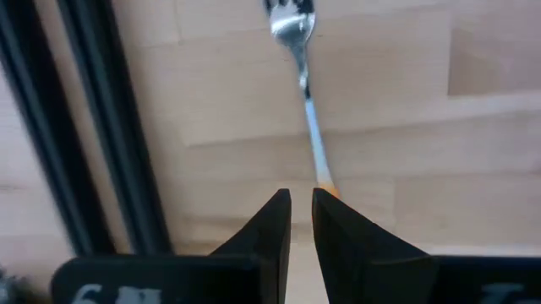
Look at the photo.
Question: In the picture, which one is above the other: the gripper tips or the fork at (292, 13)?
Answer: The fork at (292, 13).

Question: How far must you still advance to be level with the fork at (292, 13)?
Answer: 6.7 cm.

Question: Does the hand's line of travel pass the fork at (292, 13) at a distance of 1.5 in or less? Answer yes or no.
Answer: No.

